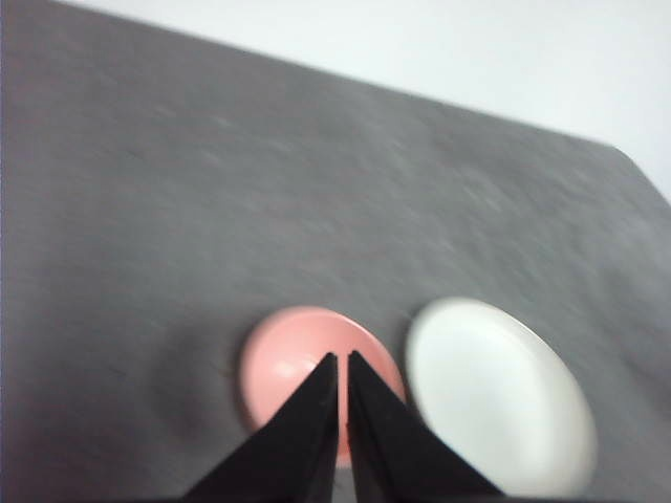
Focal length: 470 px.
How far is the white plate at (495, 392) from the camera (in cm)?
45.6
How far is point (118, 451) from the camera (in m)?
0.316
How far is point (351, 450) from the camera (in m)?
0.116
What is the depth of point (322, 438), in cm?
8.9
